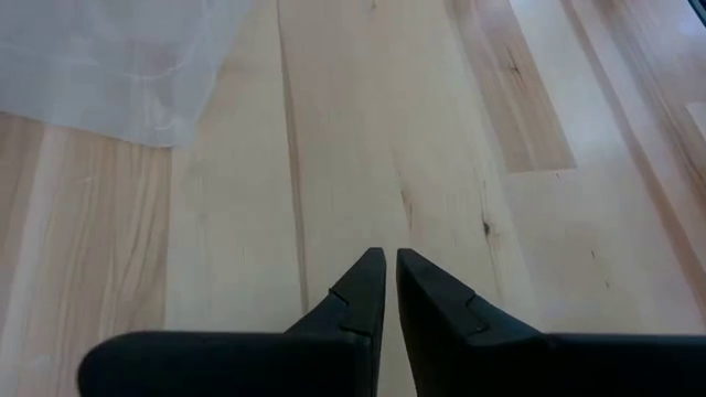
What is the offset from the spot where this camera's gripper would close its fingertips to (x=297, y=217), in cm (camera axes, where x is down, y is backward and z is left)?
(-1.3, -2.5, 3.2)

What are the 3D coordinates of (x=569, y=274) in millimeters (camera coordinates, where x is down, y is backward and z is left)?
(30, -147, -89)

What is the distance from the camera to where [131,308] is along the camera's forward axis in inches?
4.45

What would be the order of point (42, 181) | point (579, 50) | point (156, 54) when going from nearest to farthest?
point (42, 181) < point (156, 54) < point (579, 50)

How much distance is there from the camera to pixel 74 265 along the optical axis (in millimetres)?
114

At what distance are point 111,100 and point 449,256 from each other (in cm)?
14.6

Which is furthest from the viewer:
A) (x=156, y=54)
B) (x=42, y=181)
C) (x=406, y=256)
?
(x=156, y=54)

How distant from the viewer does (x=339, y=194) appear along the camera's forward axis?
141 millimetres

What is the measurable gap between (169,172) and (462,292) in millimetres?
112

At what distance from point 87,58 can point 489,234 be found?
0.178 metres

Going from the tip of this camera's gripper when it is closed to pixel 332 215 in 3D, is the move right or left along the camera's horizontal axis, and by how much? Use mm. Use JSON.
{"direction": "left", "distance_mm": 19}

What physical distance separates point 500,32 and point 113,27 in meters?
0.190

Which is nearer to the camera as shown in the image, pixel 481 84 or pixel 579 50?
pixel 481 84

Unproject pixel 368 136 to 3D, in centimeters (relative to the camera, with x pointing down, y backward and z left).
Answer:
(-2.8, -15.4, -0.5)

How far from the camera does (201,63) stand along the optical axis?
0.152 meters

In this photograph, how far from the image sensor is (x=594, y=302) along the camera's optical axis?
5.68 inches

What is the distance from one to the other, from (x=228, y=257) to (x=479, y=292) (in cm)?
9.4

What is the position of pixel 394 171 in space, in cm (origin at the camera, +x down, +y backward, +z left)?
(-1.3, -15.0, -1.6)

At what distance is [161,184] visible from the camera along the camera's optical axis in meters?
0.130

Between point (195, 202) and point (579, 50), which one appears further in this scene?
point (579, 50)

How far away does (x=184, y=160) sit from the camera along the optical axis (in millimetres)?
135

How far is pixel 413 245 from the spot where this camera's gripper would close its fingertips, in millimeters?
32

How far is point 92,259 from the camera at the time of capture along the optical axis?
116 mm

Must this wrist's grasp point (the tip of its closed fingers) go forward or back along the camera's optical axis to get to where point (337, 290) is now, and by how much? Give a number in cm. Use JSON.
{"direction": "back", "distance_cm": 3.5}

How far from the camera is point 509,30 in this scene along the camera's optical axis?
0.198m

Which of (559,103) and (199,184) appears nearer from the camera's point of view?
(199,184)

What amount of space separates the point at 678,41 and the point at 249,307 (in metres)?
0.294
